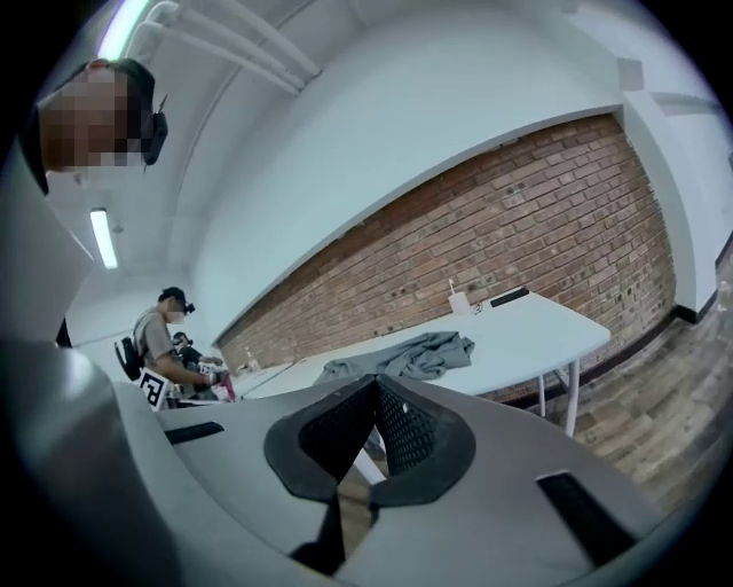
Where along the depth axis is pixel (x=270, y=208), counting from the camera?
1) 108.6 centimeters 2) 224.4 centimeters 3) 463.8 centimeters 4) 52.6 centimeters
1) 108.6 centimeters
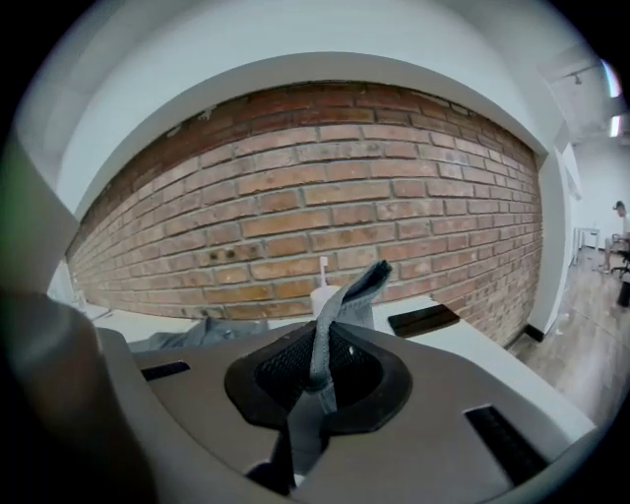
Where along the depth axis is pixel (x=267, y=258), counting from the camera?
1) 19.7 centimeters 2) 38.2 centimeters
2) 38.2 centimeters
